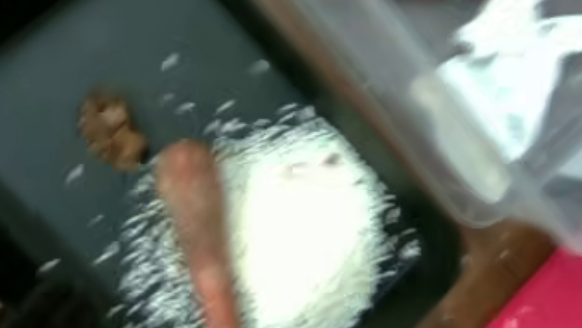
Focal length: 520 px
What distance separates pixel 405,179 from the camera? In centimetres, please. 30.6
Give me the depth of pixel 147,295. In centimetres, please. 30.0
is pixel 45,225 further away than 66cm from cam No
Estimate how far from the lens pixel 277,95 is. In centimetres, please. 30.6
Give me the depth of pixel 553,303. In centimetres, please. 32.9
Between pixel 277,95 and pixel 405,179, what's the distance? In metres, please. 0.090
